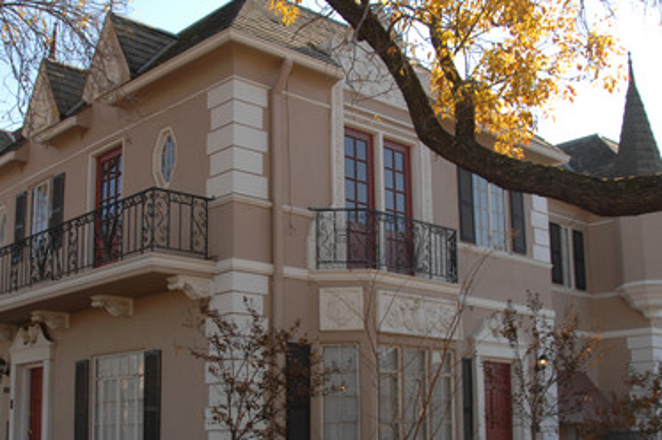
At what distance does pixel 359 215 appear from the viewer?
539 inches

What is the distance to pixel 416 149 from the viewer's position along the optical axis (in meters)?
14.9

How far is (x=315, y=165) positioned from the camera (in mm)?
13273

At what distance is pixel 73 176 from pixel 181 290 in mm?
4773

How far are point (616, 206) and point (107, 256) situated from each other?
8.89 m

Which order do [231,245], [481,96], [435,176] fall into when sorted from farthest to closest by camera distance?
[435,176] → [231,245] → [481,96]

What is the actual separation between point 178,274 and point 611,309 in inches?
476

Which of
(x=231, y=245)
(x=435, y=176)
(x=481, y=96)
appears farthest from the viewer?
(x=435, y=176)

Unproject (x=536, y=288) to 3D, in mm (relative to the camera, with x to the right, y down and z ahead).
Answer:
(3921, 1316, 17071)

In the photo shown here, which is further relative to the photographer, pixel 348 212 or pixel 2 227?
pixel 2 227

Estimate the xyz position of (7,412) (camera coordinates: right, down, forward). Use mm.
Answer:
(-6207, 3689, 16368)

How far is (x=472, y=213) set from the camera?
16121 millimetres

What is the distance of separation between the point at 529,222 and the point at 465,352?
3.56 meters

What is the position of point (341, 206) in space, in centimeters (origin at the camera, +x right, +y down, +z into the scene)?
(16, -20, 1350)

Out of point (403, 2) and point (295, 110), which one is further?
point (295, 110)

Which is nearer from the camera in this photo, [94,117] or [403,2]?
[403,2]

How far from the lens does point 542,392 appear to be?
12693 mm

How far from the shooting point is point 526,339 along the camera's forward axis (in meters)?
16.0

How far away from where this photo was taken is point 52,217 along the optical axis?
1612cm

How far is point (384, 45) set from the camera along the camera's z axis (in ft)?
27.4

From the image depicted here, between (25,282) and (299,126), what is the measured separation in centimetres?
625

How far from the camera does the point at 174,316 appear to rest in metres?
12.6

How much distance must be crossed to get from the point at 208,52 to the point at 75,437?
6.61 m
